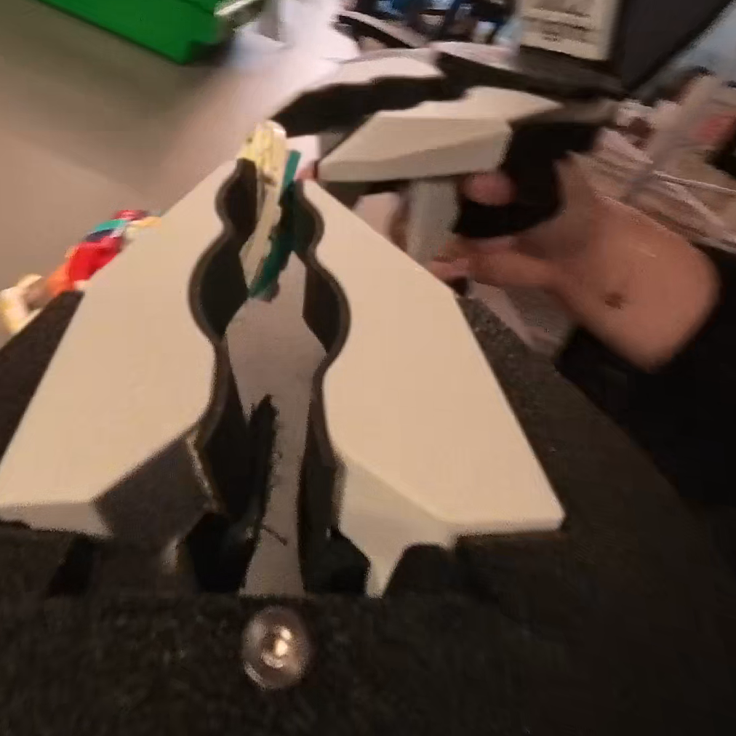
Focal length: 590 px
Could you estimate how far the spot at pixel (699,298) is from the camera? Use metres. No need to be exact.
0.31
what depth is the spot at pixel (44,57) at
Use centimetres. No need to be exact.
33
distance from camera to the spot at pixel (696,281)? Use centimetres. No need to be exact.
31
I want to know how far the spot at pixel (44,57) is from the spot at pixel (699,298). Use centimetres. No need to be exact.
41
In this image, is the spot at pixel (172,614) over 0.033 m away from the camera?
yes
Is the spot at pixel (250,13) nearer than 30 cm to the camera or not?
no
